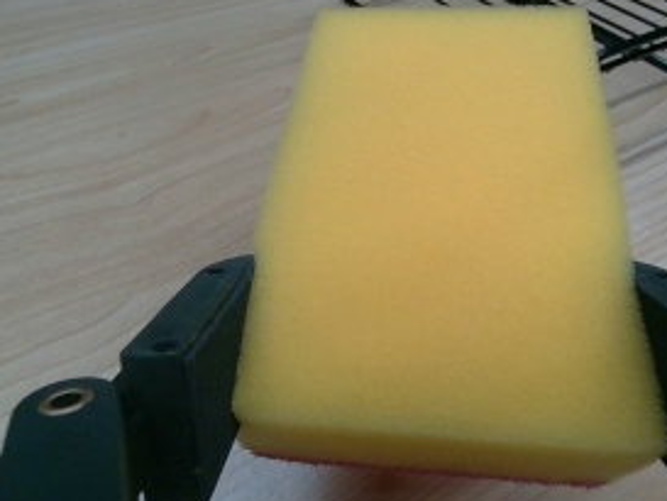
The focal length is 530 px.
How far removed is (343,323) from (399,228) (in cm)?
1.8

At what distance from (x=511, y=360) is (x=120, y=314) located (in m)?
0.143

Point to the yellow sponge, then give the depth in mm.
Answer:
[448, 230], 83 mm

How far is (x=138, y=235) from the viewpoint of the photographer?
20.5 centimetres

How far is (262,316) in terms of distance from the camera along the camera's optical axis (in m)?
0.082

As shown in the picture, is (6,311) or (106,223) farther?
(106,223)

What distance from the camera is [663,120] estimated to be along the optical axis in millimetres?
242

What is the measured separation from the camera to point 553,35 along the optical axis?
4.22 inches

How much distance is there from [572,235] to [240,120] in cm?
20.1

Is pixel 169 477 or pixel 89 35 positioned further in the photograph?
pixel 89 35

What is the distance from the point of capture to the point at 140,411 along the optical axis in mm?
68

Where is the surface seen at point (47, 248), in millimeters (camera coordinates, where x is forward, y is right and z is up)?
(202, -103, 1)

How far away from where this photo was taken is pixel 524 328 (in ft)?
0.241

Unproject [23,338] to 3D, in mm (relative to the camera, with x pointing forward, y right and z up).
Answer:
(175, -97, -28)

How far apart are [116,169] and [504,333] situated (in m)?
0.202

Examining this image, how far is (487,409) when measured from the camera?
6.9 cm

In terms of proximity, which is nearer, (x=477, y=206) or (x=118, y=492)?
(x=118, y=492)

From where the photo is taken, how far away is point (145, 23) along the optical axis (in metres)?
0.331
